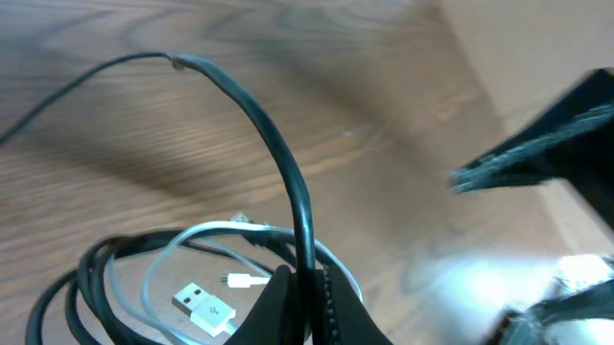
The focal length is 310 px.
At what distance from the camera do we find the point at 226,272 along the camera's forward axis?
13.77 inches

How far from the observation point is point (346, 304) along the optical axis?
0.069 m

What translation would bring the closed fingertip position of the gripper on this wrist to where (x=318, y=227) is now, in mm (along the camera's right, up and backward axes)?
(14, -42, -335)

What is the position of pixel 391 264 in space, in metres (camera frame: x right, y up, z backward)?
(0.127, -0.142, -0.478)

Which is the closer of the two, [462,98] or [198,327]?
[198,327]

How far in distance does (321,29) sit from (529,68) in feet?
1.773

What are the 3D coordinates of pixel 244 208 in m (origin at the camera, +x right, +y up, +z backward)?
(-0.080, -0.044, -0.383)

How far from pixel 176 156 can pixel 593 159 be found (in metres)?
0.361

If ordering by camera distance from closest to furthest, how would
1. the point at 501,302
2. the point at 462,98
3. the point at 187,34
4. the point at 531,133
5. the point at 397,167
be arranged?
1. the point at 531,133
2. the point at 187,34
3. the point at 397,167
4. the point at 501,302
5. the point at 462,98

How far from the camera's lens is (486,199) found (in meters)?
0.672

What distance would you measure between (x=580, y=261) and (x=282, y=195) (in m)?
0.862

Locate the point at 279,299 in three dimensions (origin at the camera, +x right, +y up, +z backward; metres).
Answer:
(-0.007, -0.029, -0.071)

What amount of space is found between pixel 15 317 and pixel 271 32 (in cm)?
45.6

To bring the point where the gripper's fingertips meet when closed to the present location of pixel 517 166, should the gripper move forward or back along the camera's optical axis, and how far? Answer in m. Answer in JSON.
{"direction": "forward", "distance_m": 0.055}

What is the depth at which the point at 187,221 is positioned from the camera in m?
0.344

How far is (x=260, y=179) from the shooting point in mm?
407

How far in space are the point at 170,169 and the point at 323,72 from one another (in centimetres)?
30.3

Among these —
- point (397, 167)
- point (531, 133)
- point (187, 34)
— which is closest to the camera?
point (531, 133)

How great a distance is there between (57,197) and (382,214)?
0.414 meters

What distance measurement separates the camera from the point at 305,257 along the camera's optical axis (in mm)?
90

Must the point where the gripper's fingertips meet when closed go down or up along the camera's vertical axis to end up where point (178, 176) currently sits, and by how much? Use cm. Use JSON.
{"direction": "up", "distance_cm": 2.9}

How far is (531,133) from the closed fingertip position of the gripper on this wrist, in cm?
12.4

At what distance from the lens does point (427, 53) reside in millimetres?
730

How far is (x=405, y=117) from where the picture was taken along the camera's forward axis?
1.997 feet

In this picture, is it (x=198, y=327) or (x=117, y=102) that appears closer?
(x=198, y=327)

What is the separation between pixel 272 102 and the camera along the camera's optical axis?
45.5 centimetres

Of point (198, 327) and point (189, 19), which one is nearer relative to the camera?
point (198, 327)
